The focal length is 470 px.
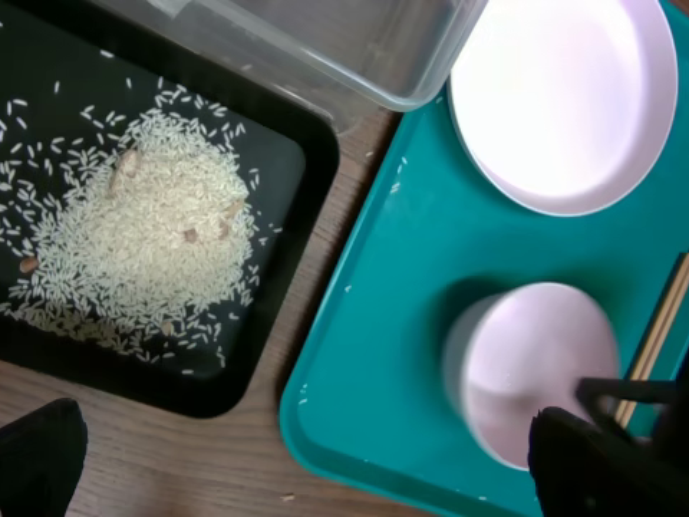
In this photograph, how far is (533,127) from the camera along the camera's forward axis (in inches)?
13.83

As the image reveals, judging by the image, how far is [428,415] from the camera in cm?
34.9

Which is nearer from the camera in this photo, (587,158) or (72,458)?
(72,458)

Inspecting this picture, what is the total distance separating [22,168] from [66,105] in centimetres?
4.4

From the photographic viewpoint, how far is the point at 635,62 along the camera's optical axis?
0.371m

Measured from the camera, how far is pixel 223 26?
210 mm

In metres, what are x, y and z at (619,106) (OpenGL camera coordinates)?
(0.210, 0.116, -0.372)

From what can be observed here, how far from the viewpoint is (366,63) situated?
31.1 cm

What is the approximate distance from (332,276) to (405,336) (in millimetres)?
75

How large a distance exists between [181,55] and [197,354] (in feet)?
0.589

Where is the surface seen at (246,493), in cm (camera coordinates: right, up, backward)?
(-6.8, -16.2, -31.5)

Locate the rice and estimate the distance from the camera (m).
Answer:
(144, 231), 0.275 m

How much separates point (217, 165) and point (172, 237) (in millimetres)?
52

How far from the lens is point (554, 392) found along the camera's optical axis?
347 mm

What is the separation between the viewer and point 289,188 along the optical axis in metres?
0.302

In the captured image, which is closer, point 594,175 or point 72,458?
point 72,458

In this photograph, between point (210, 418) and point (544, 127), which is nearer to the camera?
point (210, 418)

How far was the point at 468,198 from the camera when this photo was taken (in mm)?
343
